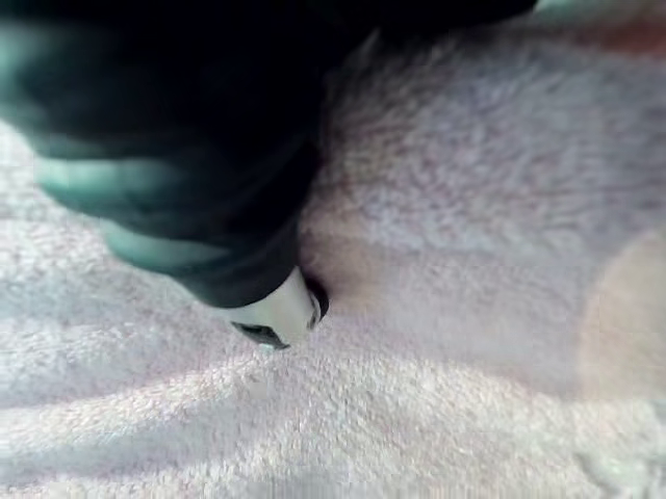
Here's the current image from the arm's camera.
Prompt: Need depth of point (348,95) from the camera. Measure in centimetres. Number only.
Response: 9.1

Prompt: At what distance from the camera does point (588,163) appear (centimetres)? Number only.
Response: 8.8

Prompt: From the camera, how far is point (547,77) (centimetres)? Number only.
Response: 8.3

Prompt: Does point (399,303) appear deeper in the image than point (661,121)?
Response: yes

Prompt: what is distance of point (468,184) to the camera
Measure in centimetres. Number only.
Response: 9.9

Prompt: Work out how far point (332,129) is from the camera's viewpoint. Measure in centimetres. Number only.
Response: 9.7

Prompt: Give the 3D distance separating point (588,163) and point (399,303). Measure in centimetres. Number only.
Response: 7.2

